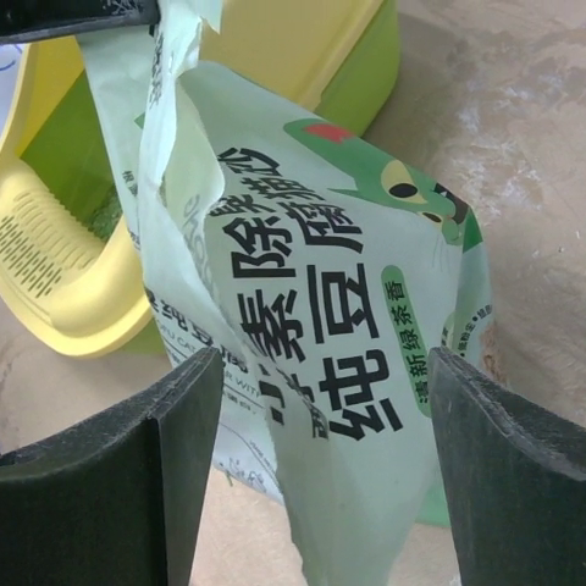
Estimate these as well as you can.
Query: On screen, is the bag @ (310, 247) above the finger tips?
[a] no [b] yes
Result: b
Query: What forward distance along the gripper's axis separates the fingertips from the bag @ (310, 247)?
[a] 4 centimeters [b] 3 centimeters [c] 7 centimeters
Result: a
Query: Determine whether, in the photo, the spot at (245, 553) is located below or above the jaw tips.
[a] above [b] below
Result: b
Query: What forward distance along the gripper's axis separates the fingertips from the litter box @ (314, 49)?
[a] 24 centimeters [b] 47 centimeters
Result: a
